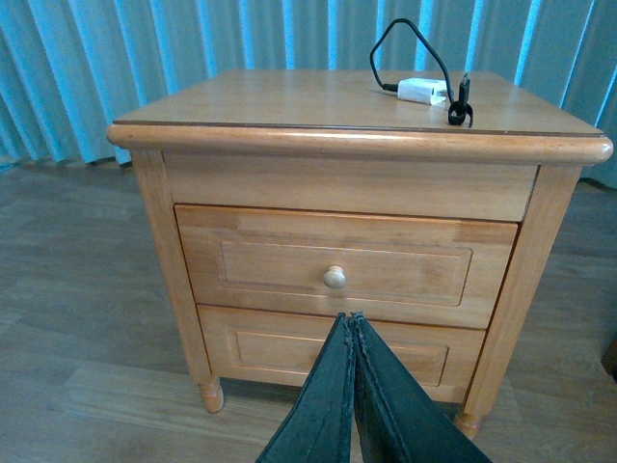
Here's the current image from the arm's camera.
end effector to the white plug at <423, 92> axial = 38 cm
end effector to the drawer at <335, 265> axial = 29 cm
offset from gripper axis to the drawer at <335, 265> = right: 2 cm, then down: 18 cm
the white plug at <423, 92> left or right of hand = right
